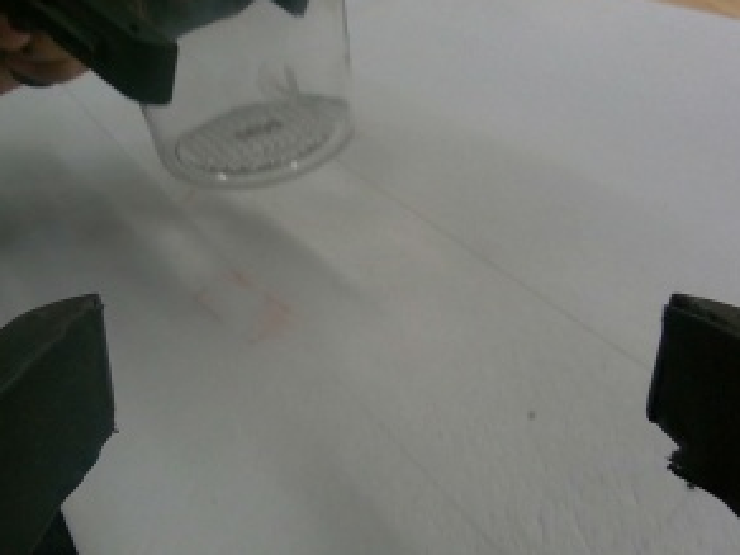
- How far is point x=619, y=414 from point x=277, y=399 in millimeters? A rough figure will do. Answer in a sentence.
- Going straight from point x=619, y=414 to point x=277, y=399 covers 128 millimeters.
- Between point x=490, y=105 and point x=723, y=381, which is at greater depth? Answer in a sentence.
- Comparing point x=723, y=381 and point x=490, y=105, the more distant object is point x=490, y=105.
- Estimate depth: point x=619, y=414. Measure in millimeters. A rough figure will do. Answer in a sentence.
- Relative to the camera, point x=619, y=414 sits at a depth of 207 millimeters.
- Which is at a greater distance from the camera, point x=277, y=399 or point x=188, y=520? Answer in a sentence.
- Of point x=277, y=399 and point x=188, y=520, the camera is farther from point x=277, y=399.
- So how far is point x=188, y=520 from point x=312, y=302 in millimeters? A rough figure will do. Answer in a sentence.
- Point x=188, y=520 and point x=312, y=302 are 105 millimeters apart.
